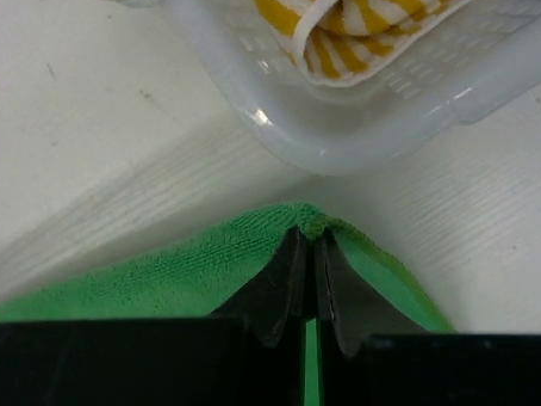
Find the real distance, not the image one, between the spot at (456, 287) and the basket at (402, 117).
5.8 inches
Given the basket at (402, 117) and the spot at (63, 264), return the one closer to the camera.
the basket at (402, 117)
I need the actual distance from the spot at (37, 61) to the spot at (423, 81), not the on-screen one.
9.0 inches
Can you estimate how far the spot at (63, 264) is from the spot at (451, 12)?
10.4 inches
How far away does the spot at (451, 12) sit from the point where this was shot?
8.0 inches
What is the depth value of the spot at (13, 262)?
12.3 inches
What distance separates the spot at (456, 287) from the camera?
10.3 inches
